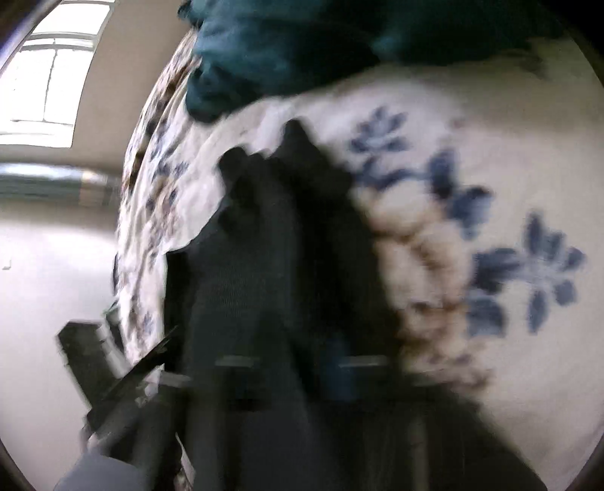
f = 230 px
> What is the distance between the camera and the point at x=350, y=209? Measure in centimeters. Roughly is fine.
I'd say 14 cm.
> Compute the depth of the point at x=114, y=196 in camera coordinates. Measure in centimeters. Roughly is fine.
It's about 143 cm away.
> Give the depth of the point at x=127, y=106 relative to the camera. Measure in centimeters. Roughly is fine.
I'd say 87 cm.
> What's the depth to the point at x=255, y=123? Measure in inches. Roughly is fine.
Estimated at 9 in.
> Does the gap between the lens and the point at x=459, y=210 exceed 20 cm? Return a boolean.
False
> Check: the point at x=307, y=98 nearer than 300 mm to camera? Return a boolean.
True
